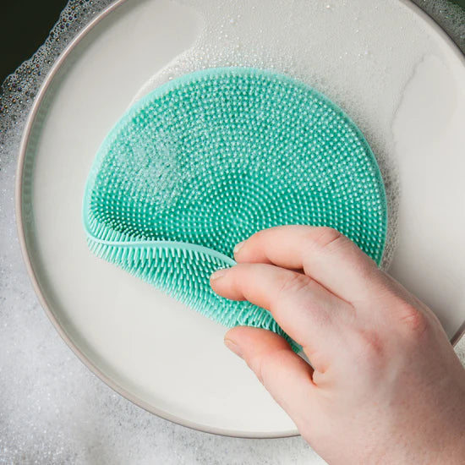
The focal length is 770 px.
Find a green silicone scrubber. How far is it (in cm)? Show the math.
Location: (226, 182)
Edges: (84, 212), (370, 151)
Size in pixels = √((370 - 84)² + (212 - 151)²) = 292 px
Actual size ≈ 12.2 cm
Distance from the camera = focal length · actual size / size in pixels = 770 · 12.2 / 292 = 32.2 cm
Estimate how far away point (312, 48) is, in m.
0.323
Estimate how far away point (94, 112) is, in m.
0.327
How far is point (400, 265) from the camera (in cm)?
33.0
